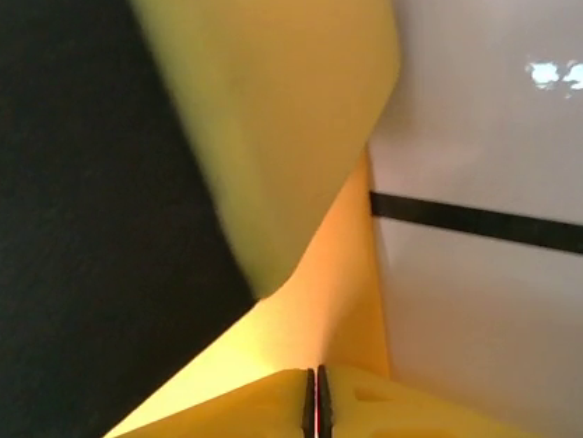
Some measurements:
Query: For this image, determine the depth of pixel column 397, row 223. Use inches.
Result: About 3.3 inches.
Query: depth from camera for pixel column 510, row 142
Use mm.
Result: I'd say 69 millimetres.
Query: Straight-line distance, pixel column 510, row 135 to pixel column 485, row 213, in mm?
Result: roughly 11 millimetres
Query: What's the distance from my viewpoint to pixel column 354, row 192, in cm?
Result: Roughly 8.4 centimetres.
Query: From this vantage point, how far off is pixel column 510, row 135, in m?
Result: The depth is 0.069 metres.
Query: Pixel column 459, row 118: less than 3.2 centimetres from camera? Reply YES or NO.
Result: NO
